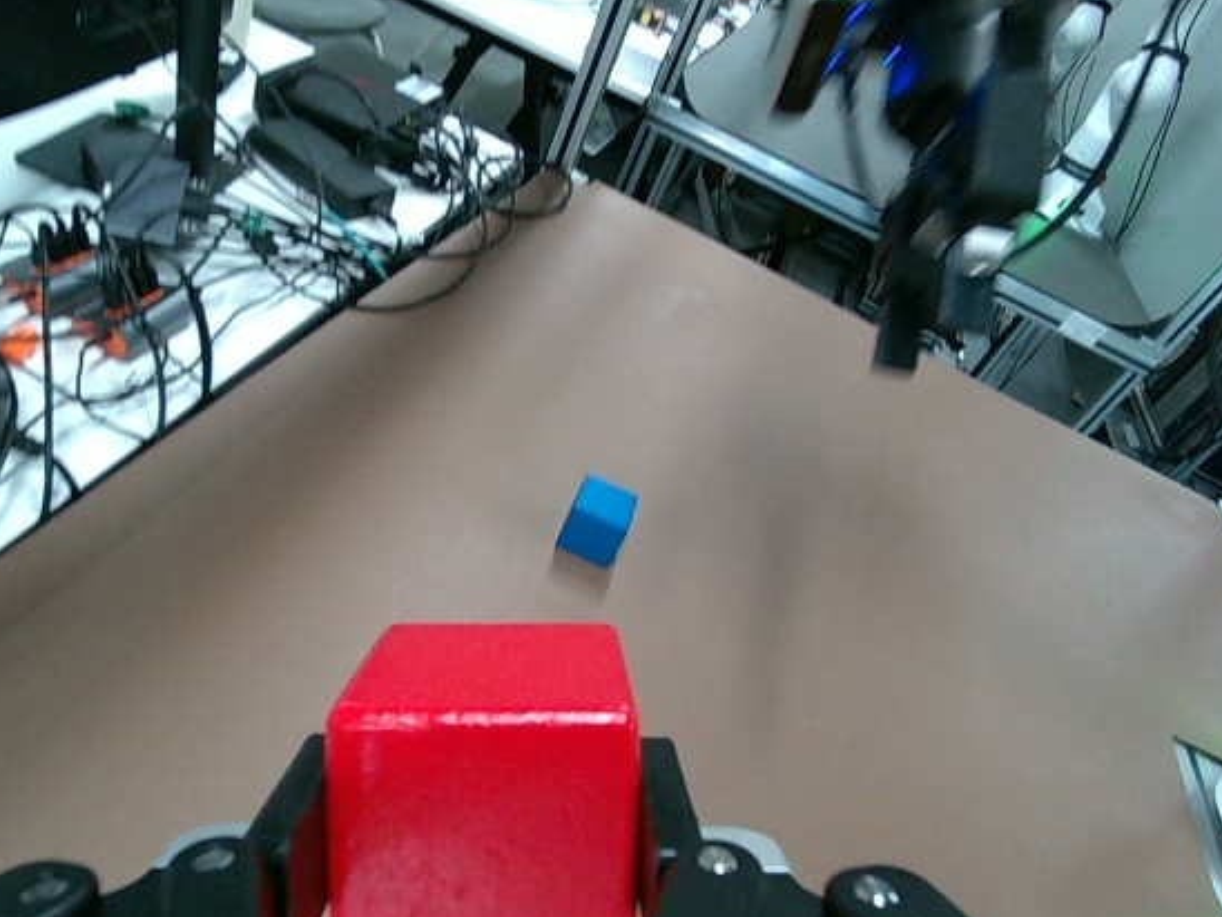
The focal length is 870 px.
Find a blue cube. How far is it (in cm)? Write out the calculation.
Pixel: (603, 514)
Edges: (583, 556), (615, 485)
Span in pixels = √((615 - 583)² + (556 - 485)²) = 78 px
True span ≈ 6.9 cm
Distance from the camera = focal length × true span / span in pixels = 870 × 6.9 / 78 = 77.0 cm
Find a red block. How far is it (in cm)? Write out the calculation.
Pixel: (482, 741)
Edges: (328, 803), (636, 803)
Span in pixels = 636 - 328 = 308 px
True span ≈ 4.8 cm
Distance from the camera = focal length × true span / span in pixels = 870 × 4.8 / 308 = 13.6 cm
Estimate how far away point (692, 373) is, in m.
1.077
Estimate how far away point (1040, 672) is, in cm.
87.1
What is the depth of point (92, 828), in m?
0.470
